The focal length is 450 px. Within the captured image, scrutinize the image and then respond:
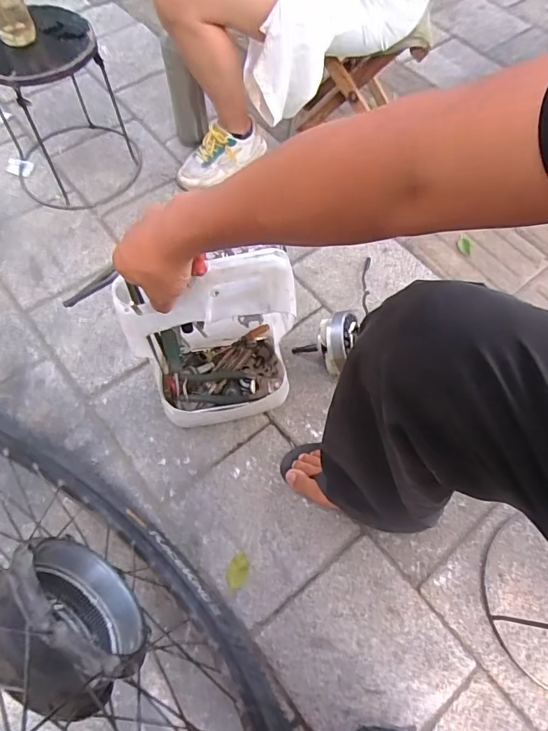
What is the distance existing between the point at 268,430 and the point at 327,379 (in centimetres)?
15.3

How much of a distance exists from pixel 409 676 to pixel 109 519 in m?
0.51

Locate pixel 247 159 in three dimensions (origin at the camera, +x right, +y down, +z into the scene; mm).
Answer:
(-63, -488, 1086)

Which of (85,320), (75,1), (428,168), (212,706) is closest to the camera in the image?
(428,168)

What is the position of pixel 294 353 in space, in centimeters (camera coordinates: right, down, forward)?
(4.0, -2.1, 89.4)

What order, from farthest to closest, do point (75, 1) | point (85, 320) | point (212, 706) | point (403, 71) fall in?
point (75, 1) > point (403, 71) > point (85, 320) > point (212, 706)

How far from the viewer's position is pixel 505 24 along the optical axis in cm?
139.1

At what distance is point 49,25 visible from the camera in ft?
2.81

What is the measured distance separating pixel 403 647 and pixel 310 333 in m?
0.57

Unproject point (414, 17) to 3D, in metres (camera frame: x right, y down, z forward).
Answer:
(0.251, -0.619, 0.815)

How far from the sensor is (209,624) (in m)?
0.63

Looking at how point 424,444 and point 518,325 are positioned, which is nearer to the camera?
point 518,325

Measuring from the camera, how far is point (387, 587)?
707 millimetres

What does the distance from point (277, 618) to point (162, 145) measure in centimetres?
109.1

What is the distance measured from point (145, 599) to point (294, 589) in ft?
0.78

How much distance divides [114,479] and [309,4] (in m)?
0.87

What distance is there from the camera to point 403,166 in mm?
288

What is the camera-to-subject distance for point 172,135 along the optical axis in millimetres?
1132

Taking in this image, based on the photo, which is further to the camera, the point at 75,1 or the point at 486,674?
the point at 75,1

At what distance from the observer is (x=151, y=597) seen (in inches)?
28.19

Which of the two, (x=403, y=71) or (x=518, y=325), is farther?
(x=403, y=71)

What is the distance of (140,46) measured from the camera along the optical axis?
1.29 metres

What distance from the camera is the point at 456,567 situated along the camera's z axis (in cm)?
72.3
